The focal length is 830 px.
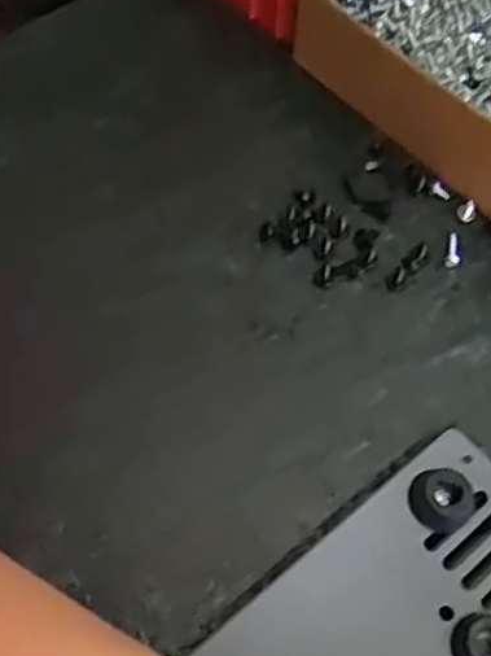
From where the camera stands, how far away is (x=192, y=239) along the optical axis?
412 mm

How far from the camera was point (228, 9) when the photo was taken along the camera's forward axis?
1.641 ft

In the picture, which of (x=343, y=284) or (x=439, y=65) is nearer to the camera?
(x=343, y=284)

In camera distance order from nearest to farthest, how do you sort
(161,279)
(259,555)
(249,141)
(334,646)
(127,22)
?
(334,646) → (259,555) → (161,279) → (249,141) → (127,22)

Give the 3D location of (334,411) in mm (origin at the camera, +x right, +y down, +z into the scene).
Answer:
(40, 38, 372)

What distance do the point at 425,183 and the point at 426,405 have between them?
126 millimetres

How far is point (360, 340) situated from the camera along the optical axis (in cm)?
39.1

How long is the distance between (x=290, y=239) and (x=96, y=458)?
0.15 meters

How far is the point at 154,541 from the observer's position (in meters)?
0.34

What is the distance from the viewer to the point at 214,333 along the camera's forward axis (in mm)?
387

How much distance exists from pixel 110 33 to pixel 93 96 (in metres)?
0.06

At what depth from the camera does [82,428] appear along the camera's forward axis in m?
0.36

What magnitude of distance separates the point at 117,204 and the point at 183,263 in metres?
0.05

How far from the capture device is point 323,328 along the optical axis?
39.3cm

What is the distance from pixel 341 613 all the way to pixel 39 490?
134 mm

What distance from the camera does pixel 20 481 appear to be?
1.140 feet

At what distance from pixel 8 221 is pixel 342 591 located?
24.1cm

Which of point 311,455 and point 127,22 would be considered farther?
point 127,22

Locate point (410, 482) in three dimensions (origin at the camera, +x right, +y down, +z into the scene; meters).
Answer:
(0.067, 0.063, 0.336)

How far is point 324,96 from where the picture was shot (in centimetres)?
47.1

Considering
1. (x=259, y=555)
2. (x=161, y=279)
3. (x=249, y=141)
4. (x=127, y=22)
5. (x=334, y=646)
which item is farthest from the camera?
(x=127, y=22)

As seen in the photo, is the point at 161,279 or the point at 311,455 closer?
the point at 311,455

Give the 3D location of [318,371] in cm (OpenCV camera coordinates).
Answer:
(3.3, 2.0, 38.1)
